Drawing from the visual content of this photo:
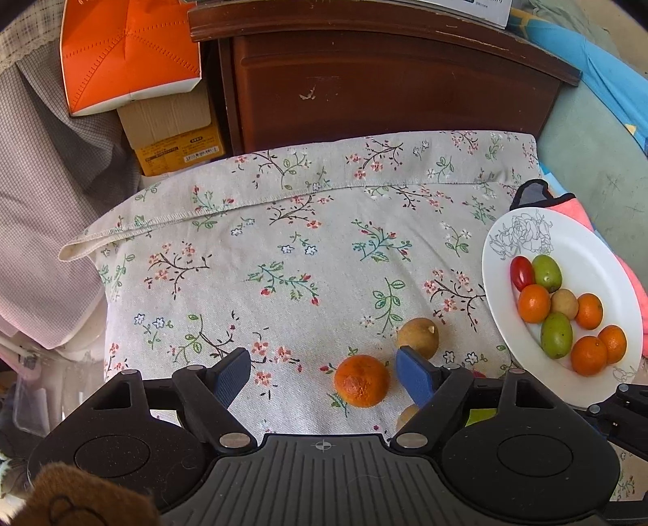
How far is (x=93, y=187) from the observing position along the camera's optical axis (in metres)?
0.315

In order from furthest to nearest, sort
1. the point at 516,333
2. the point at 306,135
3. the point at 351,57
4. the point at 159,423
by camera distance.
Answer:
the point at 306,135
the point at 351,57
the point at 516,333
the point at 159,423

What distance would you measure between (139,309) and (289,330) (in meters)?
0.116

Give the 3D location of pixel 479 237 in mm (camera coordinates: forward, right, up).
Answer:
(252, 143, 39)

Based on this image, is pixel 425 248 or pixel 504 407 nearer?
pixel 504 407

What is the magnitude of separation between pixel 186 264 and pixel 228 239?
0.130ft

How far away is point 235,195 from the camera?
0.252 meters

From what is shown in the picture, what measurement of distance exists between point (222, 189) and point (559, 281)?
301 millimetres

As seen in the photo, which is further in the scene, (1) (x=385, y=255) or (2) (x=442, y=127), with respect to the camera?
(2) (x=442, y=127)

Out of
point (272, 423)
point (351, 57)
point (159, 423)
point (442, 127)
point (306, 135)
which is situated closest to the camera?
point (159, 423)

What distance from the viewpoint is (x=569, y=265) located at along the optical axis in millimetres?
226

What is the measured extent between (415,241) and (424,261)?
0.070ft

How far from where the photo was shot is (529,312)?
18.7 cm

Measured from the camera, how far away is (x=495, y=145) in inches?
12.12

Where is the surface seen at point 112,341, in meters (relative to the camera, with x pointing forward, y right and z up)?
(0.183, -0.159, -0.046)

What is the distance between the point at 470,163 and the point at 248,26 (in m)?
0.265

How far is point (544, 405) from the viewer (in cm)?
6.4

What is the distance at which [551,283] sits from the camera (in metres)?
0.195

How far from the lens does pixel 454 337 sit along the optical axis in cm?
19.6

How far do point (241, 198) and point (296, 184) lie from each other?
0.051 m

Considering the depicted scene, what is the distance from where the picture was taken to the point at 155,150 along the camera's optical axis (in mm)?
353

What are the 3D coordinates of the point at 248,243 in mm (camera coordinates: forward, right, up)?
(236, -62, 29)
